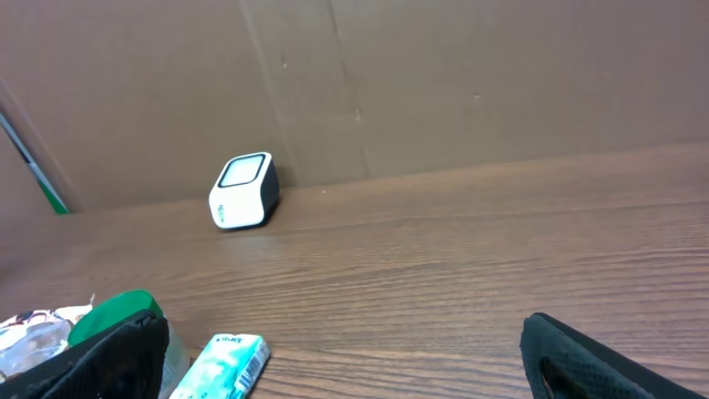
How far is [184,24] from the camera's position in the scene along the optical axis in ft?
2.013

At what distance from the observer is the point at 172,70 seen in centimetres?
66.2

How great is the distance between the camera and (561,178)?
0.507 meters

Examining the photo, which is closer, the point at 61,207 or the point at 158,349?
the point at 158,349

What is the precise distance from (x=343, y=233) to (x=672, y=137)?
1.666ft

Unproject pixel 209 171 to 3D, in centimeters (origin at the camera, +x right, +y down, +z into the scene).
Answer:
(-29.6, -5.6, 75.1)

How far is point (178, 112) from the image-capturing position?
70.2 cm

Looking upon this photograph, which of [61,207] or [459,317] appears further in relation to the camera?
[61,207]

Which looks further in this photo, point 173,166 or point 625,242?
point 173,166

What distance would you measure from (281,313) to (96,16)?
0.651 metres

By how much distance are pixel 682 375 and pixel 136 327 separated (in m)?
0.328

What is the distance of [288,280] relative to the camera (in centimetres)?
43.6

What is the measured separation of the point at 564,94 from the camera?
53.4 cm

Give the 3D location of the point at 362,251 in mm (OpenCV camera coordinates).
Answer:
(15, 67, 458)

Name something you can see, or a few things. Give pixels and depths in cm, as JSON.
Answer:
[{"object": "scanner", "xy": [242, 188], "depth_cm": 57.1}, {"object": "small teal pack", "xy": [224, 364], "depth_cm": 30.2}]

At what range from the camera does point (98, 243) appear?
2.232 feet

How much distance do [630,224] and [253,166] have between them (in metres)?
0.530

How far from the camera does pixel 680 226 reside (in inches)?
14.50
